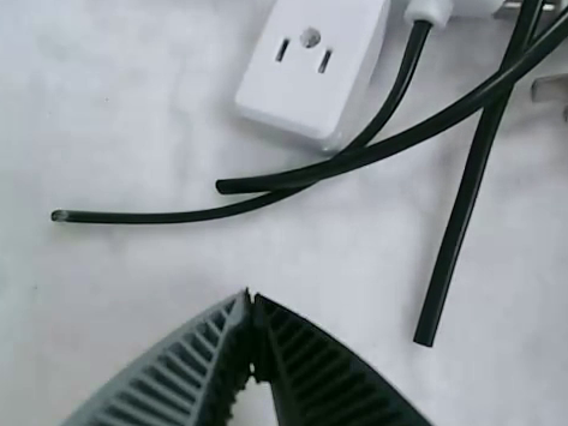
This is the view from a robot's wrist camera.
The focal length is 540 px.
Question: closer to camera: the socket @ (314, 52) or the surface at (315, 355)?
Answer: surface at (315, 355)

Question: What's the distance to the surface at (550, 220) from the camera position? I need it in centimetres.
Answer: 12.6

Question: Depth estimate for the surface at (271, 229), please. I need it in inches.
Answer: 5.4

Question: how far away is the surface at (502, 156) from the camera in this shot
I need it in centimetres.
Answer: 13.0

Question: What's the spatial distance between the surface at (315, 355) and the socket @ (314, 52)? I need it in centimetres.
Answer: 6.7

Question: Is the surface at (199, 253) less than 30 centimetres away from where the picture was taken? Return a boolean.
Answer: true

